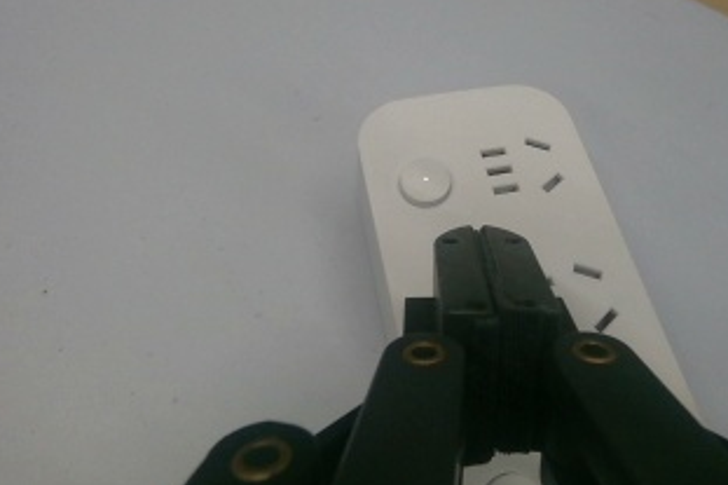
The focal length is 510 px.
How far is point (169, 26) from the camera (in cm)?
20.1
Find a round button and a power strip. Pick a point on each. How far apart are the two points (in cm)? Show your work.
Round button: at (424, 183), depth ~ 14.1 cm
Power strip: at (476, 167), depth ~ 14.6 cm
Gap in the image plane ~ 1.6 cm
Depth gap = 14.6 - 14.1 = 0.5 cm
Straight-line distance = sqrt(gap in the image plane**2 + depth gap**2) = sqrt(1.6**2 + 0.5**2) = 1.7 cm
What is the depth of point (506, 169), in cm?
14.7
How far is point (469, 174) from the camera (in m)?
0.14
